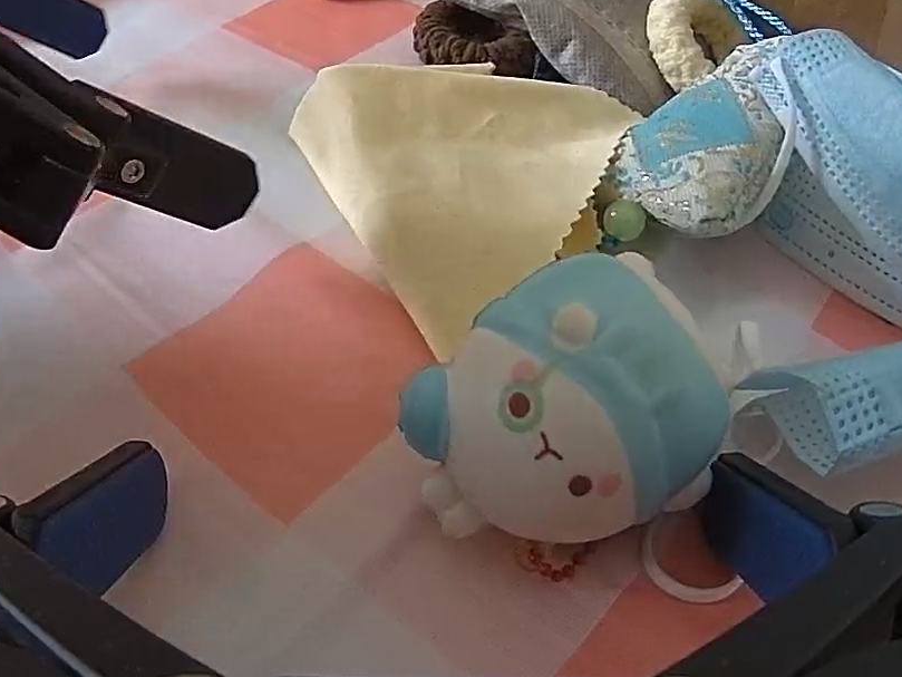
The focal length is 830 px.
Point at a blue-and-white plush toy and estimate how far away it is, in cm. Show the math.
Pixel: (571, 397)
Edge pixels: (475, 509), (678, 306)
Size in pixels = √((678 − 475)² + (509 − 306)²) = 287 px
Real size ≈ 4.5 cm
Distance = focal length × real size ÷ size in pixels = 830 × 4.5 ÷ 287 = 13.0 cm
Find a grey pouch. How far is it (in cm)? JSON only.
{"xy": [565, 1], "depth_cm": 23.5}
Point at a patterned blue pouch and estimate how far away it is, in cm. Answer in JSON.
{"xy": [701, 153], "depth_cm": 17.6}
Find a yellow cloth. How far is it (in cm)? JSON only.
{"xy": [454, 158], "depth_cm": 19.7}
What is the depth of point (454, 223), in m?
0.180
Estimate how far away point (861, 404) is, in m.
0.121
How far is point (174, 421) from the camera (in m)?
0.159
